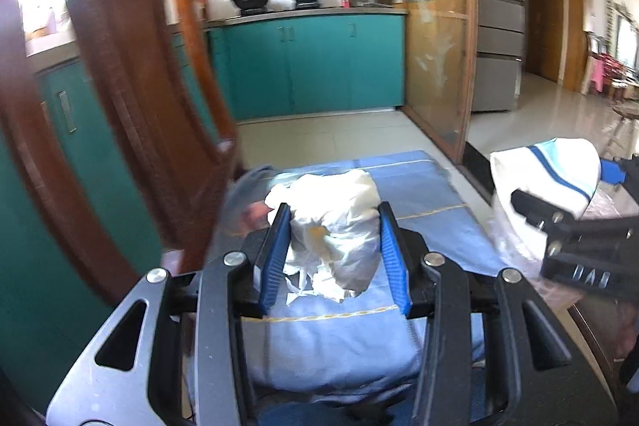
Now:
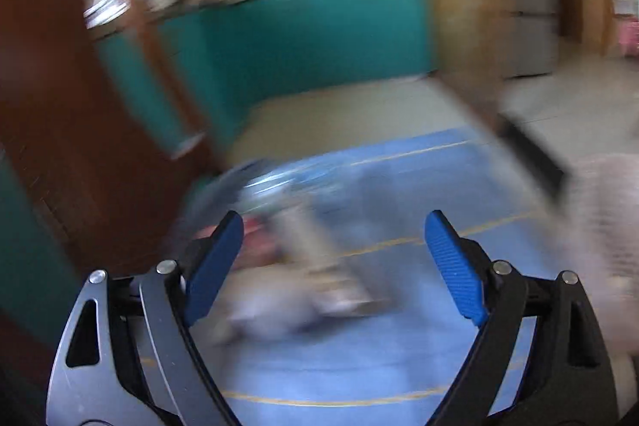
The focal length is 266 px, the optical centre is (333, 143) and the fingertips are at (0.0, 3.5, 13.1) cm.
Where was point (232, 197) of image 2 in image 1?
[251, 191]
